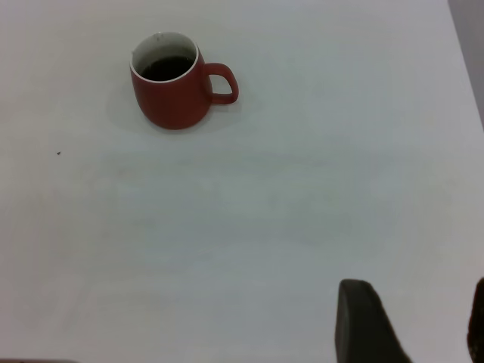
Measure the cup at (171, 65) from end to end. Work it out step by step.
Real size ≈ 10.4 cm
Endpoints: (154, 34), (202, 118)
Apparent size = √((202 − 154)² + (118 − 34)²) = 97 px
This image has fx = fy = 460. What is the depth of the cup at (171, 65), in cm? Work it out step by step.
Depth = focal length × real size / apparent size = 460 × 10.4 / 97 = 49.3 cm
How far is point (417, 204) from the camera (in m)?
0.471
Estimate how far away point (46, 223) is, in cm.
46.8
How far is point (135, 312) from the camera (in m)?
0.423
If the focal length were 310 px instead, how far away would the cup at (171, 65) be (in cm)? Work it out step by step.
Depth = focal length × real size / apparent size = 310 × 10.4 / 97 = 33.2 cm
